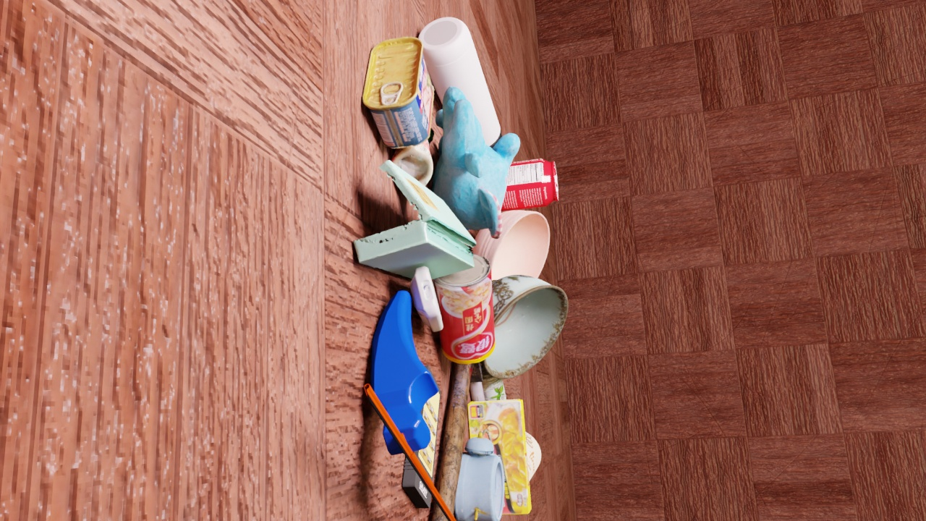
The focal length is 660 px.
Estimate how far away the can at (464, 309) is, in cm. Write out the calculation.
Edges: (475, 254), (486, 358)
Actual size across the view: about 12.2 cm
Apparent size = sqrt((486 - 475)^2 + (358 - 254)^2) = 105 px
Distance from the camera = focal length * actual size / apparent size = 660 * 12.2 / 105 = 76.7 cm
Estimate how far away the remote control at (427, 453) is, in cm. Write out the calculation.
Edges: (431, 396), (422, 508)
Actual size across the view: about 11.6 cm
Apparent size = sqrt((431 - 422)^2 + (508 - 396)^2) = 112 px
Distance from the camera = focal length * actual size / apparent size = 660 * 11.6 / 112 = 68.4 cm
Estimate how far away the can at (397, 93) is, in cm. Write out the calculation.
Edges: (387, 40), (408, 146)
Actual size across the view: about 10.7 cm
Apparent size = sqrt((408 - 387)^2 + (146 - 40)^2) = 108 px
Distance from the camera = focal length * actual size / apparent size = 660 * 10.7 / 108 = 65.4 cm
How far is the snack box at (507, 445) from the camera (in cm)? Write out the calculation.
Edges: (495, 400), (504, 514)
Actual size across the view: about 15.7 cm
Apparent size = sqrt((504 - 495)^2 + (514 - 400)^2) = 114 px
Distance from the camera = focal length * actual size / apparent size = 660 * 15.7 / 114 = 90.9 cm
